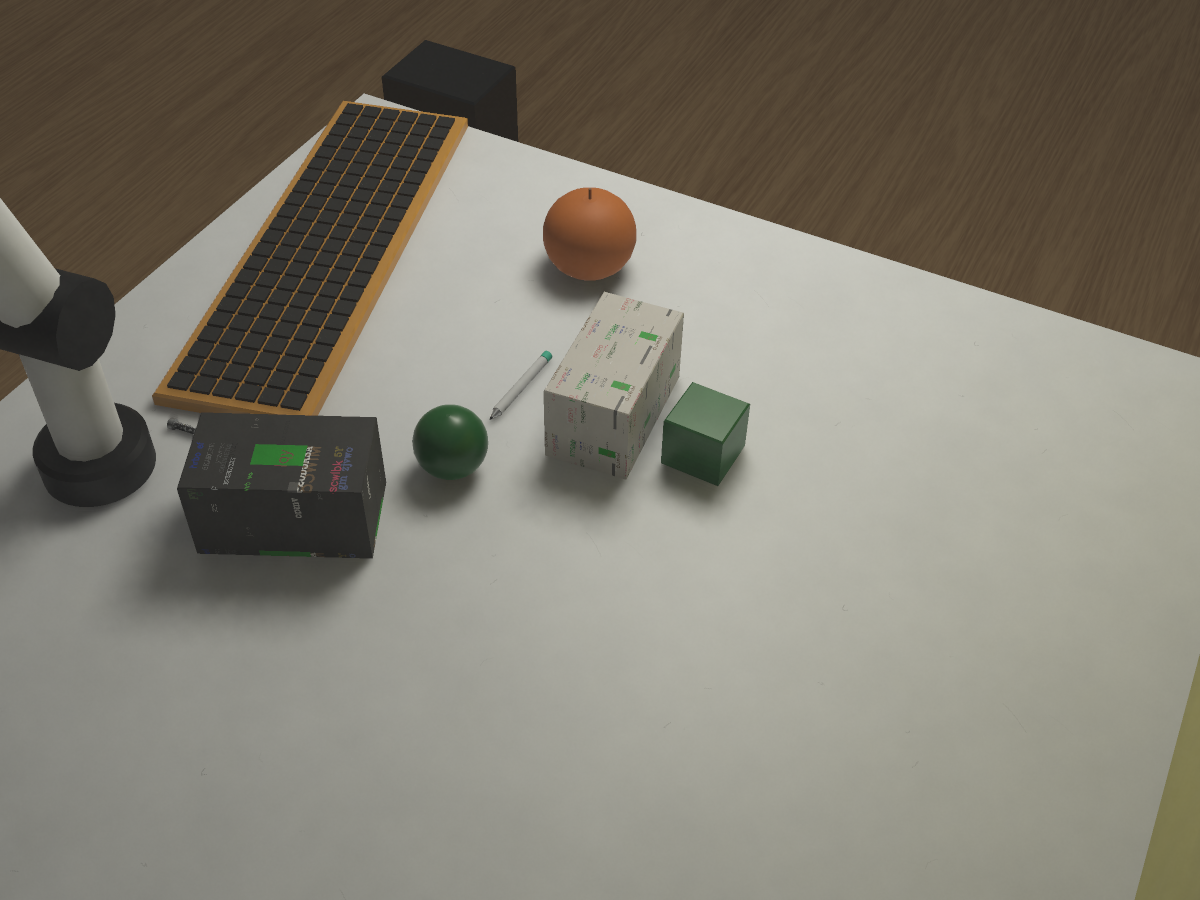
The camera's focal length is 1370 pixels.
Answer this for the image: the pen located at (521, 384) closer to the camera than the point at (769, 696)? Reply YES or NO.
NO
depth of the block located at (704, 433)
39.7 inches
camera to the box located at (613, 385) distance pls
39.8 inches
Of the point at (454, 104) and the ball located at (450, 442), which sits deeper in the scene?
the point at (454, 104)
